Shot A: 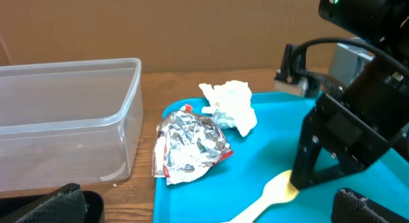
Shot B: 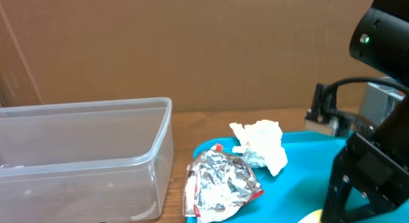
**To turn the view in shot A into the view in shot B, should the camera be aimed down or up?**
up

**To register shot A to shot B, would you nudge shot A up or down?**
down

